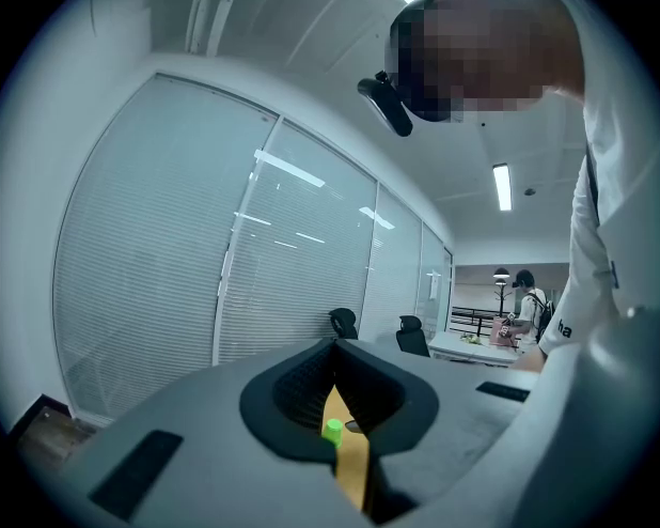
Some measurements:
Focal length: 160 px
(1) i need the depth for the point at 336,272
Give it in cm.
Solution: Maybe 122 cm.
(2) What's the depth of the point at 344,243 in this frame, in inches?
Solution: I'd say 50 in.
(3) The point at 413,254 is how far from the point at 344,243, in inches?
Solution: It comes to 48 in.
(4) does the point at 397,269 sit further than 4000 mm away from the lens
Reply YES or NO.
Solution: NO
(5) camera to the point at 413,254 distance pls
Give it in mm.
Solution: I'd estimate 1978 mm.
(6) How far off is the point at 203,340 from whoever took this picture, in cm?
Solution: Close to 71 cm.
